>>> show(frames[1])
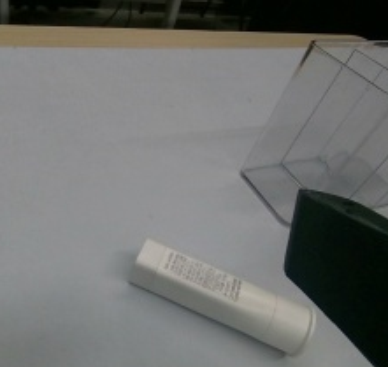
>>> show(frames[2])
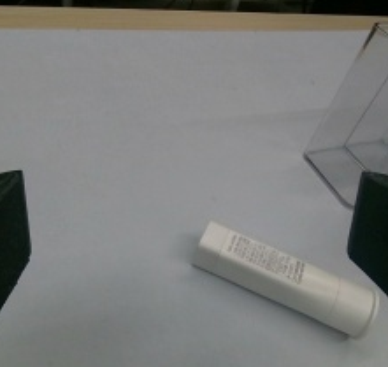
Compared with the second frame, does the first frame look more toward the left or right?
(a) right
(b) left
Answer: a
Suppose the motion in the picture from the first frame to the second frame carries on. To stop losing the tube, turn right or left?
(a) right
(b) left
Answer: a
